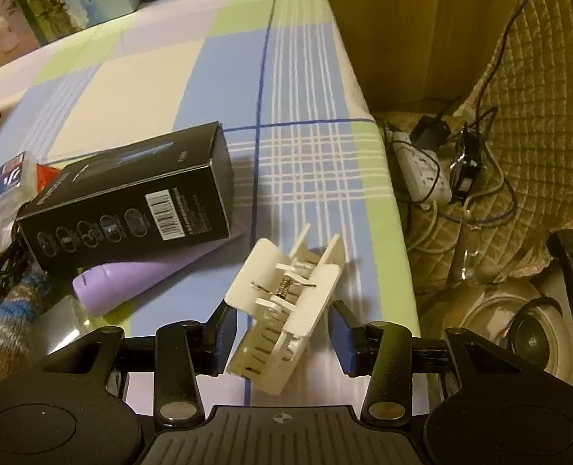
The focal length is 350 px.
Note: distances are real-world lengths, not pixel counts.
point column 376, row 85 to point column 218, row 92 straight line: 22.2 inches.
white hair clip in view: Yes.
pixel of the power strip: column 425, row 175
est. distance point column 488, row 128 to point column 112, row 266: 26.8 inches.
